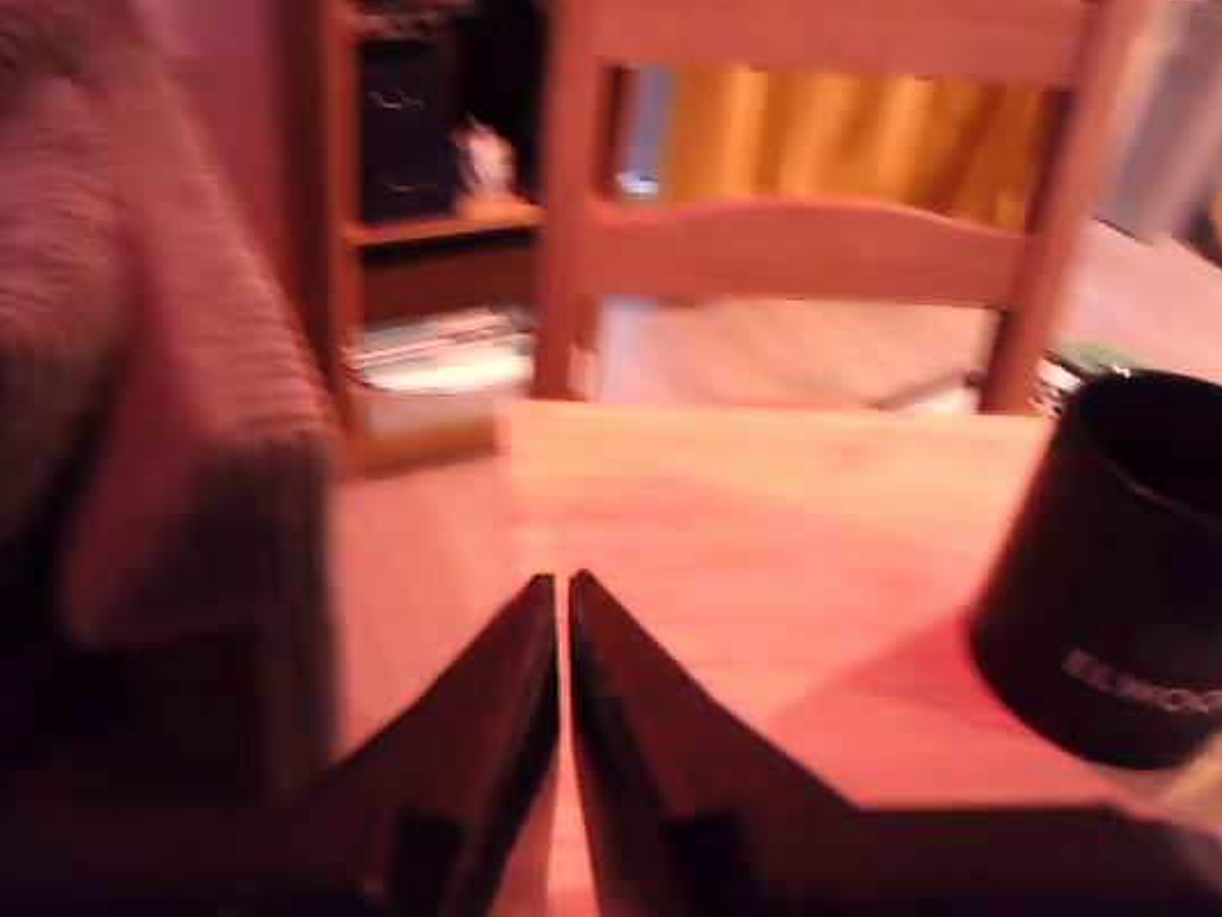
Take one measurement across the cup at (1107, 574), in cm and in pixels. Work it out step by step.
True size ≈ 12.0 cm
Edges: (1107, 377), (1107, 762)
Apparent size = 762 − 377 = 385 px
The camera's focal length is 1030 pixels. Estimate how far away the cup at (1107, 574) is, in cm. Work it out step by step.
Distance from the camera = focal length × true size / apparent size = 1030 × 12.0 / 385 = 32.1 cm
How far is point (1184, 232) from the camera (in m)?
2.420
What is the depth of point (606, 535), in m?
0.395
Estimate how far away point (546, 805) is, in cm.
10.6
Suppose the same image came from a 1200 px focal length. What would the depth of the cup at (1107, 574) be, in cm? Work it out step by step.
Distance from the camera = focal length × true size / apparent size = 1200 × 12.0 / 385 = 37.4 cm
